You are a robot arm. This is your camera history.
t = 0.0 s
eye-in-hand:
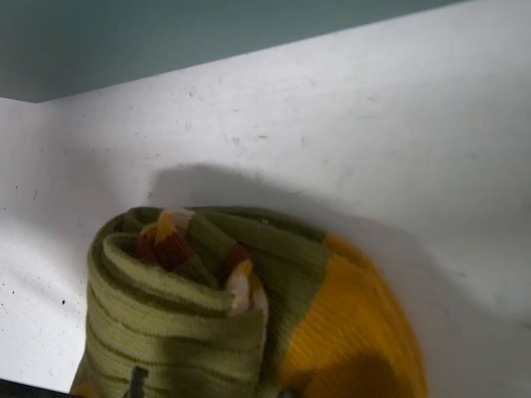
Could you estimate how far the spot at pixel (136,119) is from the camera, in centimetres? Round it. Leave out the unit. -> 15
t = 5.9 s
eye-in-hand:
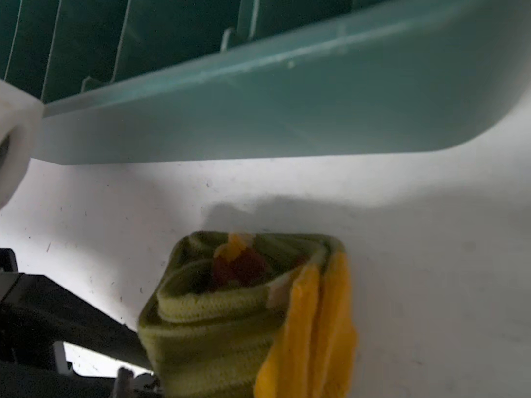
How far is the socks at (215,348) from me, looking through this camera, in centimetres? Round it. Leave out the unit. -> 9
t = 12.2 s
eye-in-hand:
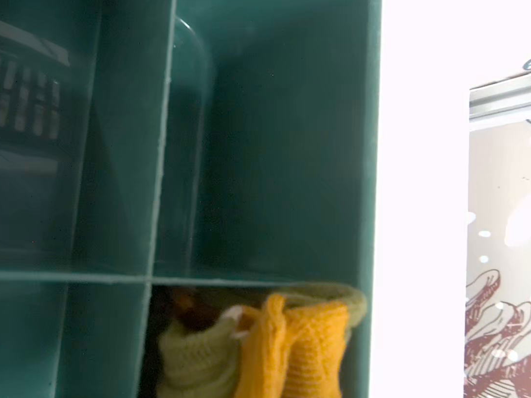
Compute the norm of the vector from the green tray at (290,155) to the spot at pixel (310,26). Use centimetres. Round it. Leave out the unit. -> 4
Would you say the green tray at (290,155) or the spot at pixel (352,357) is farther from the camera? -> green tray at (290,155)
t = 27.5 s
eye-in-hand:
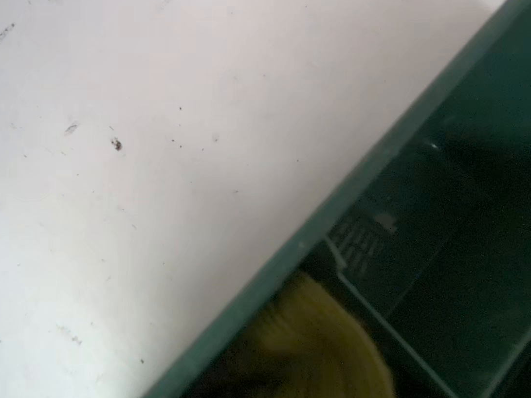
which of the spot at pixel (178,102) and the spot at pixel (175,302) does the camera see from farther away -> spot at pixel (178,102)
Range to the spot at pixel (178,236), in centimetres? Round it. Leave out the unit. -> 15
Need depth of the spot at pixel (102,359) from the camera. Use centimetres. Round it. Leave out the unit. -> 13
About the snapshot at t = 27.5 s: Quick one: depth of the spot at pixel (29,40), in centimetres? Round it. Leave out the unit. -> 16
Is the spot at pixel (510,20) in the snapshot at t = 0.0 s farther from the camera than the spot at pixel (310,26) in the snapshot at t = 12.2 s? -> No.
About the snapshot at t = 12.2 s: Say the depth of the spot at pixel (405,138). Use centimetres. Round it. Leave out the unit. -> 33
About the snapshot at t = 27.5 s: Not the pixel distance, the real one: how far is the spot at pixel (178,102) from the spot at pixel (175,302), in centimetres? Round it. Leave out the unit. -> 10
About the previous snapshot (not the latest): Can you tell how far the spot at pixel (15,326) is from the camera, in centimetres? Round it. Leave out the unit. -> 10
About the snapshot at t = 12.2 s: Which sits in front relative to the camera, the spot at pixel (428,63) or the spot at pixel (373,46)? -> spot at pixel (373,46)
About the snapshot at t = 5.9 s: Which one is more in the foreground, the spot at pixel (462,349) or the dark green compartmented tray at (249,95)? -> dark green compartmented tray at (249,95)
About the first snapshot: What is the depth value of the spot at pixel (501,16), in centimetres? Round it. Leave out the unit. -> 9
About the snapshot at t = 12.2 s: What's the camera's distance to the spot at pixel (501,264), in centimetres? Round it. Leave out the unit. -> 46
